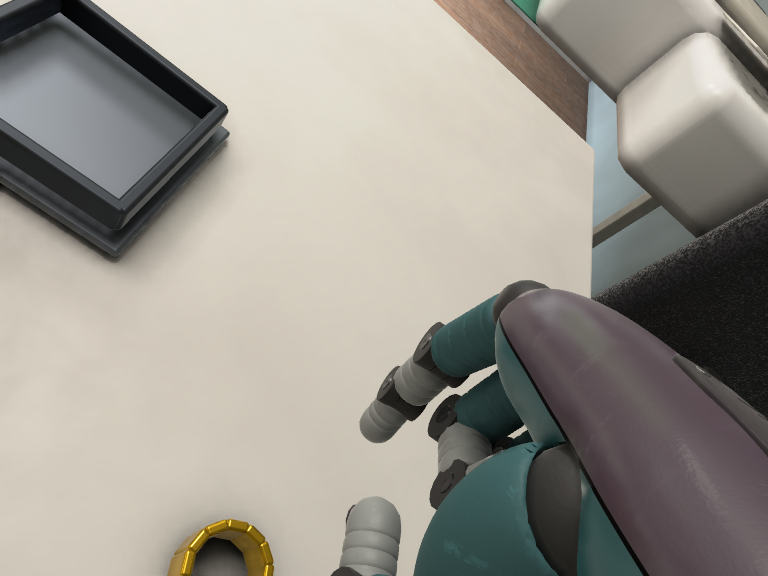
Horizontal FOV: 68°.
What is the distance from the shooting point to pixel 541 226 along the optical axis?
28.32 inches

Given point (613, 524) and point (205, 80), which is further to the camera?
point (205, 80)

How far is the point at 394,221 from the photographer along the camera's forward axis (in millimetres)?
552

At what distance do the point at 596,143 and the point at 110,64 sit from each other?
2988mm

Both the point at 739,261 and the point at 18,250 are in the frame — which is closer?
the point at 18,250

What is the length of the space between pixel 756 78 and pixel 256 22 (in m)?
0.923

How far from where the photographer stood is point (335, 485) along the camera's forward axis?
38.1cm

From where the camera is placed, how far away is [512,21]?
3.397 metres

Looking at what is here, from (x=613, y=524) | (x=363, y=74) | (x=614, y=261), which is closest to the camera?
(x=613, y=524)

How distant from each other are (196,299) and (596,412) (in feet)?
1.101

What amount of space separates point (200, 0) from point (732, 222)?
842 millimetres

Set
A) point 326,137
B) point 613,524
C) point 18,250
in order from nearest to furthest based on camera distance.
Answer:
point 613,524
point 18,250
point 326,137

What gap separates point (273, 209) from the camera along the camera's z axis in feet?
1.532

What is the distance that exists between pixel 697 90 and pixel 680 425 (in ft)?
3.122

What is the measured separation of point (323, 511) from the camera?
1.203 ft

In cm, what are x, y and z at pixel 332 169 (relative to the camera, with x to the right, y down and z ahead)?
(-4.8, -11.1, 53.5)

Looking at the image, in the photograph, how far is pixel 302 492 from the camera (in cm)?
36.5

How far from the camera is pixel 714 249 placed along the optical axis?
3.029 feet

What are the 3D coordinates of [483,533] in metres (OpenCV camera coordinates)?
(0.017, 0.041, 0.095)

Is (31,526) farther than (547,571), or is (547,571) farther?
(31,526)

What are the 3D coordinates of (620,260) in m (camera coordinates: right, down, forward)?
(0.917, -0.107, 2.206)

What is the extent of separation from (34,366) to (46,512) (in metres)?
0.077

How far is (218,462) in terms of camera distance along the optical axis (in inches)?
13.49
